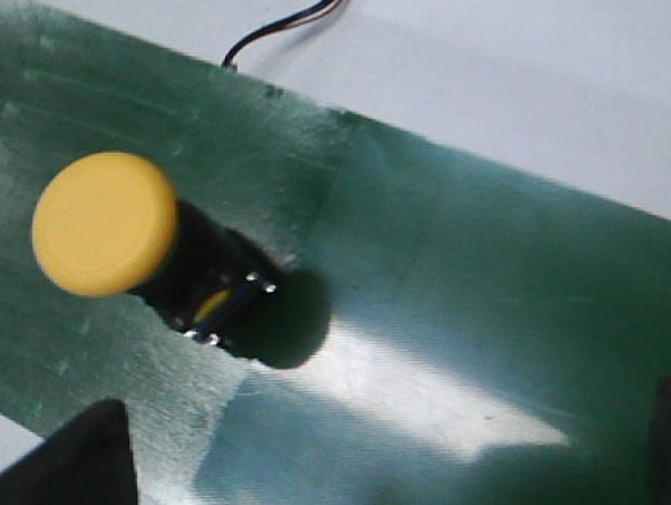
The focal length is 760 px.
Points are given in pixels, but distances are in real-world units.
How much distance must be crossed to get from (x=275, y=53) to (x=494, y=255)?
0.573 feet

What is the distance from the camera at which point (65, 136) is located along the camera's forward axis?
29.2 cm

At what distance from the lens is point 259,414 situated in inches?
9.64

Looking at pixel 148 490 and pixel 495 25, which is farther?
pixel 495 25

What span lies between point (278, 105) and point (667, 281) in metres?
0.14

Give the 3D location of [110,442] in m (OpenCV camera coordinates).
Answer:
(-0.030, 0.025, 0.105)

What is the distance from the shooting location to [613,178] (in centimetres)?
30.7

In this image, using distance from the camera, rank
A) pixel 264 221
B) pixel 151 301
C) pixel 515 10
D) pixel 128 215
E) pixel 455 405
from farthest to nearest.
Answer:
pixel 515 10
pixel 264 221
pixel 455 405
pixel 151 301
pixel 128 215

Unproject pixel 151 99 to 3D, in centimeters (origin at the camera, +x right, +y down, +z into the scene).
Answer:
(-6.8, -5.7, 28.7)

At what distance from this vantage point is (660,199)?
0.981 ft

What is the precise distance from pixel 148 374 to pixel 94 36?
0.443ft

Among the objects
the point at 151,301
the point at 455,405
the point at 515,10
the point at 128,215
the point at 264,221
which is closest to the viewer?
the point at 128,215

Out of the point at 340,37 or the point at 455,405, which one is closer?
the point at 455,405

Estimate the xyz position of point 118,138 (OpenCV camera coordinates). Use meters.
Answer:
(-0.080, -0.042, 0.286)

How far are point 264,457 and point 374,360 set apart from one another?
0.04 m

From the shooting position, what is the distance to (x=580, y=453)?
8.56 inches

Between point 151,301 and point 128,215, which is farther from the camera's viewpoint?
point 151,301

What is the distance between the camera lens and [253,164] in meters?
0.27

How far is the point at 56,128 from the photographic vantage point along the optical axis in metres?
0.29

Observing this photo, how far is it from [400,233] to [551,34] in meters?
0.14

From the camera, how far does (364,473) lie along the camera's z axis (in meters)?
0.23

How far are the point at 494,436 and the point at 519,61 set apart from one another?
0.587 feet

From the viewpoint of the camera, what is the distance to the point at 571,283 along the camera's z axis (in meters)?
0.23
